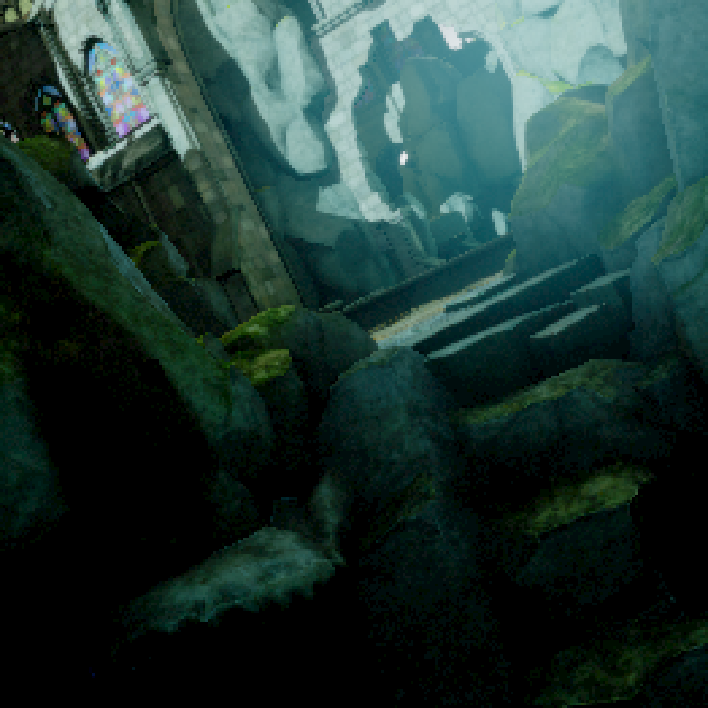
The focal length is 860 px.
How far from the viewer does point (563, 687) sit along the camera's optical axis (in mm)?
8059

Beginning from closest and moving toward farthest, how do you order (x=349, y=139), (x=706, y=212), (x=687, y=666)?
(x=687, y=666) < (x=706, y=212) < (x=349, y=139)

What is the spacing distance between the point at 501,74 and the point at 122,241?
31119 millimetres

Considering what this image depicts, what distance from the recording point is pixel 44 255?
8325 mm

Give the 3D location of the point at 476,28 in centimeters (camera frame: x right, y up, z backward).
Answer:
(362, 969, -2511)

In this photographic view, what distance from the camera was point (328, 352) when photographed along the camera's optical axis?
11841 mm

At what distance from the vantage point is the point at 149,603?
23.1 ft

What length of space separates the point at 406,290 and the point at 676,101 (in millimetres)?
11749

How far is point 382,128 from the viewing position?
43804mm

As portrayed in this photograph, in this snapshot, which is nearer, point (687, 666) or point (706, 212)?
point (687, 666)

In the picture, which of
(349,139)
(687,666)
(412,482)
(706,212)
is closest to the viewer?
(687,666)

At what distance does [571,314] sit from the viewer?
10.7 meters

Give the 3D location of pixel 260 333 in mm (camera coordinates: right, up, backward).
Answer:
(-1198, 284, -10909)

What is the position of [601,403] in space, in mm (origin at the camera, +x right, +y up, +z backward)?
(2480, -465, -9132)

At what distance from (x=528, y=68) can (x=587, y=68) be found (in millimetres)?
1603

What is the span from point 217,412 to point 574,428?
145 inches

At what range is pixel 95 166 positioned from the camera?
92.7ft

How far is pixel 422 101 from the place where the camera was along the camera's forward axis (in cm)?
4039

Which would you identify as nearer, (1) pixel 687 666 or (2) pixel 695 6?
(1) pixel 687 666

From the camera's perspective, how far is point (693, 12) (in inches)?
349

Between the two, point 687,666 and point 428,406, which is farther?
point 428,406

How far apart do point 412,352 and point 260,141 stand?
19.0m

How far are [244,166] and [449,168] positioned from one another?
48.7 ft
